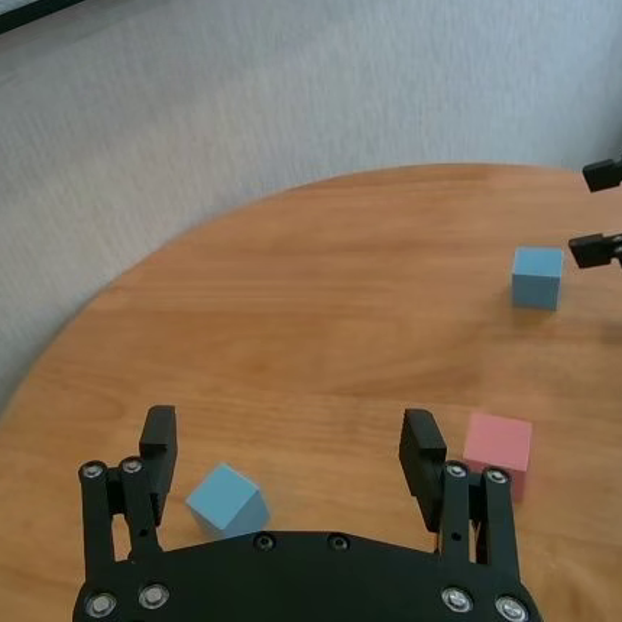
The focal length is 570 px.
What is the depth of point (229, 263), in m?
0.53
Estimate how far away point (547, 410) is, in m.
0.33
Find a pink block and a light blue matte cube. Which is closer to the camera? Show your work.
Pink block: at (496, 440), depth ~ 28.9 cm
Light blue matte cube: at (535, 274), depth ~ 37.6 cm
Comparison: 28.9 < 37.6
Answer: pink block
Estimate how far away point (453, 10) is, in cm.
79.9
